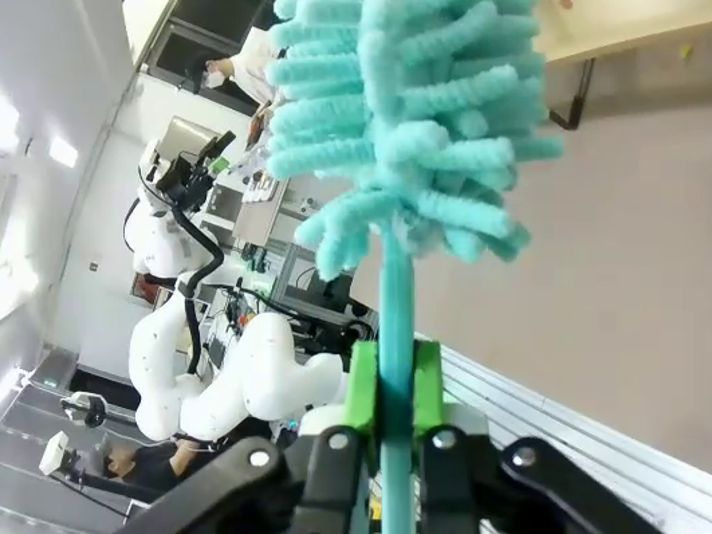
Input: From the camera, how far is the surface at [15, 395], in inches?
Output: In this image, the depth of the surface at [15, 395] is roughly 157.4 in.
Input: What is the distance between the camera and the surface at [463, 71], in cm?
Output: In camera coordinates, the surface at [463, 71] has a depth of 11.1 cm.
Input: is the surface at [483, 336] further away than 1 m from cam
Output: No
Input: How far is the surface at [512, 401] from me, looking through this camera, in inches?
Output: Looking through the camera, the surface at [512, 401] is about 29.8 in away.
